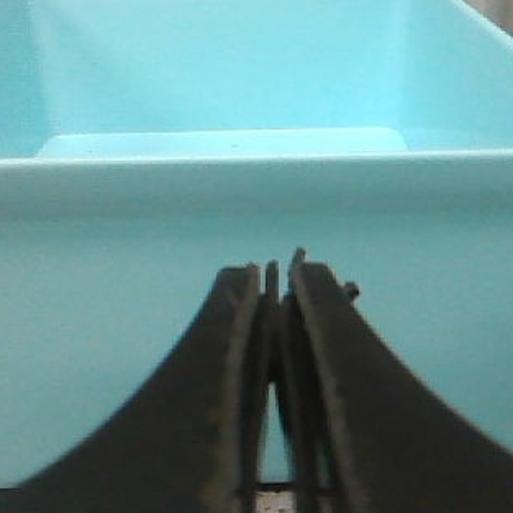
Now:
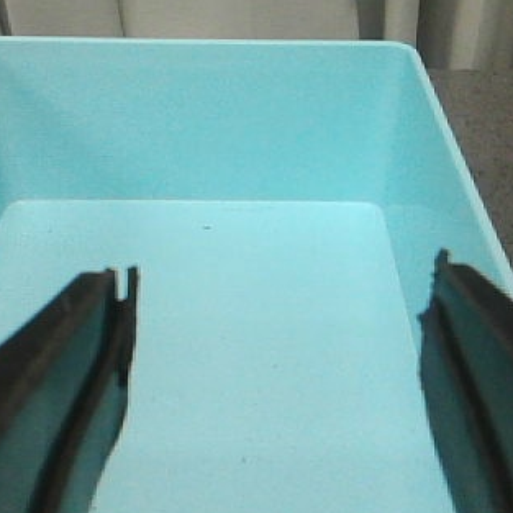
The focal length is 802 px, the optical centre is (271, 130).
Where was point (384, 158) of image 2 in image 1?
[399, 80]
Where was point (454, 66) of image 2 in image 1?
hidden
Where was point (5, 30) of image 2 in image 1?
hidden
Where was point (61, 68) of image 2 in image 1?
[101, 2]
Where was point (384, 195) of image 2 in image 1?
[401, 117]
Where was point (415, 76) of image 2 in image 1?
out of view
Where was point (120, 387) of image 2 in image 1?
on the gripper
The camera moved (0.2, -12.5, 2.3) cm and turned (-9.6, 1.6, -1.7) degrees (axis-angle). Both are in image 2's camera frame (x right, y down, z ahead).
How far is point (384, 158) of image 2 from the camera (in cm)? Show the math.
Same point in image 1: (399, 80)
Lens distortion: small
With the camera's turn undone = (399, 80) rotated by (9.6, -1.6, 1.7) degrees = (382, -53)
Disparity in y = -53 - 158 = -211 px
Pixels from centre = -53 - 130 = -183 px
Depth = (focal length · move down - pixels from centre · move ahead) / disparity = (802 · (-12.5) - (-183) · 2.3) / (-211) = (-10025 - (-420.9)) / (-211) = -9604.1 / (-211) = 45.5 cm
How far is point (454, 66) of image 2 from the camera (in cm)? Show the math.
Same point in image 1: hidden, so can't triangulate
Estimated depth ≈ 67.7 cm
